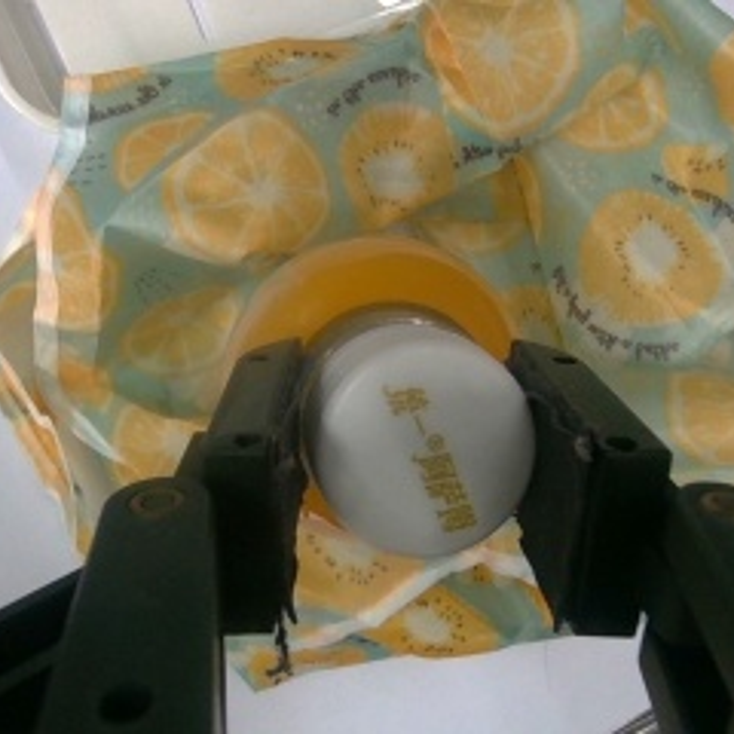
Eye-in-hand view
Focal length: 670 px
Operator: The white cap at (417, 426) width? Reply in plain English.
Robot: To fit around the white cap at (417, 426), the fingers should spread 3.1 cm.
